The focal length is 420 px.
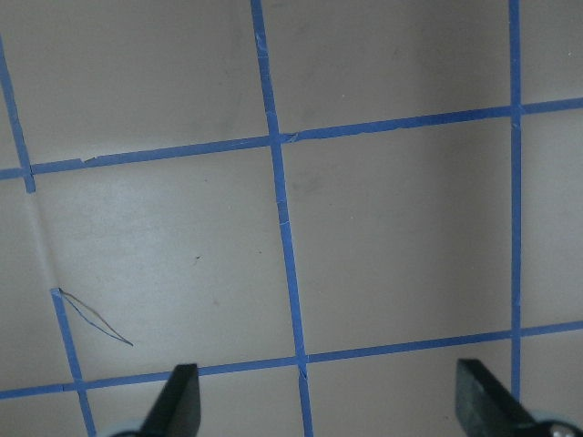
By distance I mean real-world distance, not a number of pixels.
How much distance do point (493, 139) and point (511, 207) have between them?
0.07m

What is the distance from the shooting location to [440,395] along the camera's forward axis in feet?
1.58

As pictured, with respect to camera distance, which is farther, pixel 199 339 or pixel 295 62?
pixel 199 339

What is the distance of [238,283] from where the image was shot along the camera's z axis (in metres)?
0.45

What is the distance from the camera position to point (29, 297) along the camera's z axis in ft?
1.46

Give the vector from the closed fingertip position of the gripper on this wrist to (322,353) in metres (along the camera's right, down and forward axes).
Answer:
(0.021, 0.092, 0.307)

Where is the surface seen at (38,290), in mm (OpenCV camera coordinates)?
(-268, 76, 444)

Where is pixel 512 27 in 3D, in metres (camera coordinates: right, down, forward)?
(0.208, -0.181, 0.400)

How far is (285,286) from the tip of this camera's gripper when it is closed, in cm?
29.1

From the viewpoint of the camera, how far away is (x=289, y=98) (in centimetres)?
40.9

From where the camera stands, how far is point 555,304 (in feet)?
1.52

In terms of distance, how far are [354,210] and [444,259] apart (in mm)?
110

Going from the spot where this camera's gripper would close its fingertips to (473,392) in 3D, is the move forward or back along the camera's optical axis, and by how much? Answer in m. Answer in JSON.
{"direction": "back", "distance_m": 0.030}

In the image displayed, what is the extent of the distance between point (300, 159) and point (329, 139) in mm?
35

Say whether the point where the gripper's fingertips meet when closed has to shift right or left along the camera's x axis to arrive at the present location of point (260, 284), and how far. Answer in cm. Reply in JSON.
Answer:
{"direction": "left", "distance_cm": 4.7}

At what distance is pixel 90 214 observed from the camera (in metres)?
0.43

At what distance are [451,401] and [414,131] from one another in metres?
0.31

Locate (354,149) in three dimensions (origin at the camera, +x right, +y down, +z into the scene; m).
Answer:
(0.061, -0.068, 0.421)

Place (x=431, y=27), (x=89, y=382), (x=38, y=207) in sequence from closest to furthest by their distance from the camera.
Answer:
(x=431, y=27) < (x=38, y=207) < (x=89, y=382)

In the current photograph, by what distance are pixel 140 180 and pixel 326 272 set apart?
0.694 ft

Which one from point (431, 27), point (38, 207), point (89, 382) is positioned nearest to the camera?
point (431, 27)

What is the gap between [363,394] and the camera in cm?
47.9

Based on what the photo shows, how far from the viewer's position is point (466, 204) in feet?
1.43

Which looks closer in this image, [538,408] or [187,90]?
[187,90]

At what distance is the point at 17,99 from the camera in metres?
0.40

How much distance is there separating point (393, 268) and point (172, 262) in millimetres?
231

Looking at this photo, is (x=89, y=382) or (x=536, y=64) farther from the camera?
(x=89, y=382)
